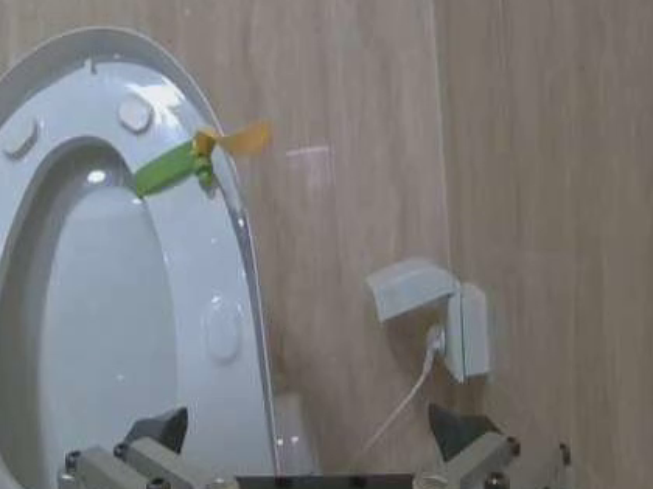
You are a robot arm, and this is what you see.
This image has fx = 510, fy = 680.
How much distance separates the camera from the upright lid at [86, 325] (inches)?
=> Roughly 21.7 inches.
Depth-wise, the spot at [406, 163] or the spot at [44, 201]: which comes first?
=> I'd say the spot at [44, 201].
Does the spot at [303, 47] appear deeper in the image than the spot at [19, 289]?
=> yes
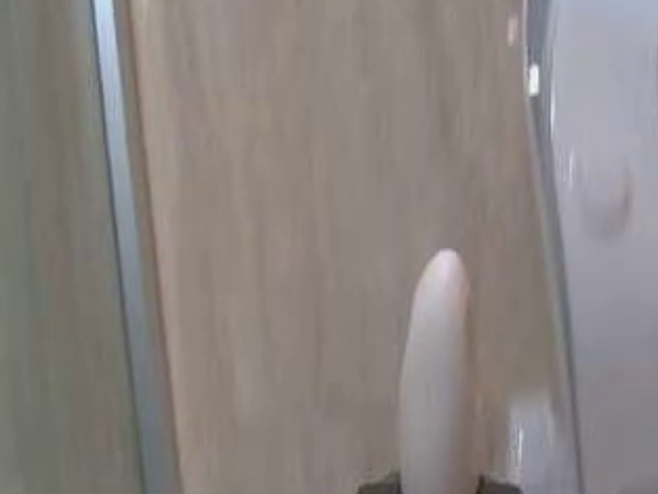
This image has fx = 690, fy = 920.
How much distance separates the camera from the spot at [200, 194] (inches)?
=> Roughly 33.6 inches.
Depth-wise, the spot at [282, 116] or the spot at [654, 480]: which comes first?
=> I'd say the spot at [654, 480].
